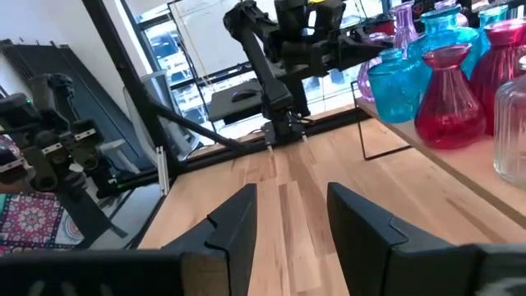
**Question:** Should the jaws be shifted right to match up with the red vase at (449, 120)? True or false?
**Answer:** True.

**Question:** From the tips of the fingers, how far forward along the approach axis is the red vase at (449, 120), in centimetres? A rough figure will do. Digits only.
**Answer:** 17

